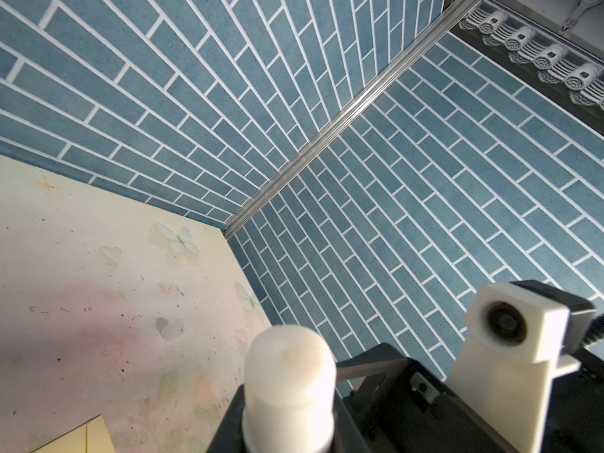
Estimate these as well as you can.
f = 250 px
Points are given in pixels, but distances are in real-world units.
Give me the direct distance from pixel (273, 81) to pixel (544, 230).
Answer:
0.654 m
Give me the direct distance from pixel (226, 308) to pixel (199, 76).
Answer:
0.439 m
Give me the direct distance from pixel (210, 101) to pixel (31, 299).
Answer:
0.415 m
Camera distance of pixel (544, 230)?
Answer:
0.585 m
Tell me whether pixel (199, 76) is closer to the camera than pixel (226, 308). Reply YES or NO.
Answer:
YES
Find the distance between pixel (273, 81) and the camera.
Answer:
0.566 m
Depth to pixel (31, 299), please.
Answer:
0.263 m
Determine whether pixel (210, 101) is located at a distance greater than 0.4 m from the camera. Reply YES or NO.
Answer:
YES
